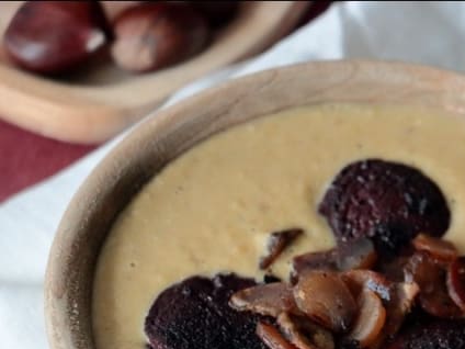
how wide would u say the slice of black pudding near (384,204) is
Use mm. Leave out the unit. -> 33
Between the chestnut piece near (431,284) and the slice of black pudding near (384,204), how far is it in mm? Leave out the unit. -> 32
